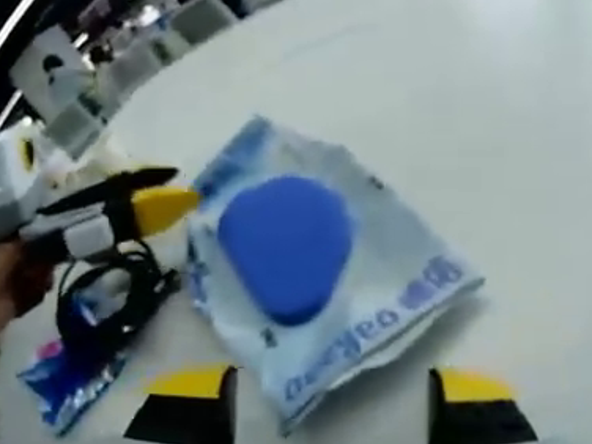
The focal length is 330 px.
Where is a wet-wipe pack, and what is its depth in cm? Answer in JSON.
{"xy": [399, 279], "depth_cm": 14.4}
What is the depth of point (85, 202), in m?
0.210
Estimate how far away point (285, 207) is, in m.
0.202
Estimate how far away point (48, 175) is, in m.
0.288
